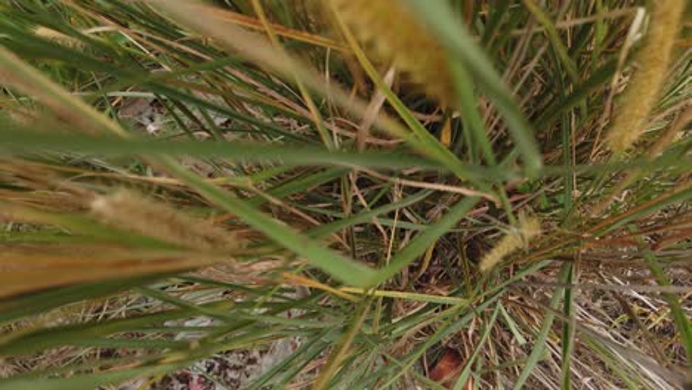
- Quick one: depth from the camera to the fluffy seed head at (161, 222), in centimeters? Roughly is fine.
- 47 cm
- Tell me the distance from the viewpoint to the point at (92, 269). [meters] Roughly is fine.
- 0.47 m
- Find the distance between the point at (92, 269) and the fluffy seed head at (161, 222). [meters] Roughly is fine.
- 0.04 m
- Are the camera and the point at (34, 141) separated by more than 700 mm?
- no
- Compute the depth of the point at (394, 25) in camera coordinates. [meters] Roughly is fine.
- 0.41 m
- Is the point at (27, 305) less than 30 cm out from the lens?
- no
